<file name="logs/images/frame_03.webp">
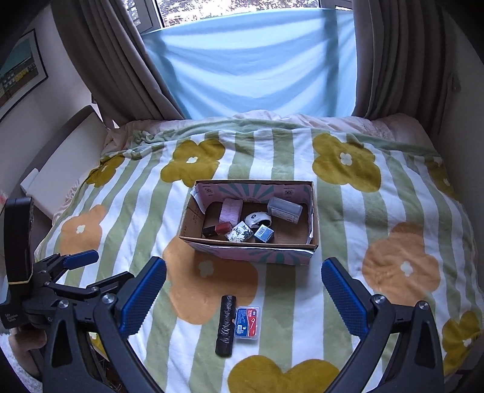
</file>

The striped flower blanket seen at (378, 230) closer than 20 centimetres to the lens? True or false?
False.

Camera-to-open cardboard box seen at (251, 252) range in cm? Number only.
42.0

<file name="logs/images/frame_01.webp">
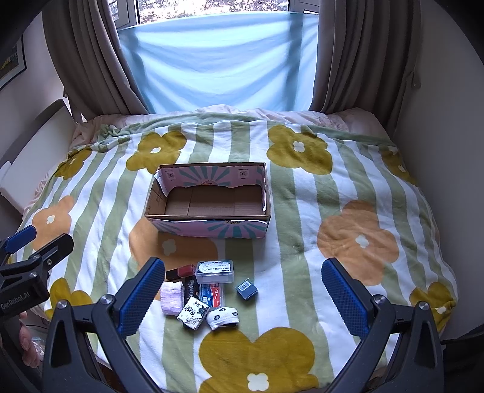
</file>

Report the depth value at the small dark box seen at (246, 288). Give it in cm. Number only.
38.9

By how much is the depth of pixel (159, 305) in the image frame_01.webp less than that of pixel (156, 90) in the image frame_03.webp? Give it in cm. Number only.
39.7

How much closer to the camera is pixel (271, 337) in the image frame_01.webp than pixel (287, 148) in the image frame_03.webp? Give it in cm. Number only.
31.2

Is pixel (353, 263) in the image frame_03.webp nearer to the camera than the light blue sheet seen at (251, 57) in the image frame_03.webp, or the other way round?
pixel (353, 263) in the image frame_03.webp

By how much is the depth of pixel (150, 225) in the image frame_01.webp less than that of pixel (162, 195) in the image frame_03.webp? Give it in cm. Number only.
9.2

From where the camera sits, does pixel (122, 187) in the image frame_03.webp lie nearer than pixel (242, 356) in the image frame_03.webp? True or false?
False.

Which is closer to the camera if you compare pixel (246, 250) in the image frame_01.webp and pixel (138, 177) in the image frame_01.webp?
pixel (246, 250) in the image frame_01.webp

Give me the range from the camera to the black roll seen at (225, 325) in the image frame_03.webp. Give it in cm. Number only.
35.5

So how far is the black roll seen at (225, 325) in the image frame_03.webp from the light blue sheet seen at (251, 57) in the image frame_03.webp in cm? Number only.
111.1

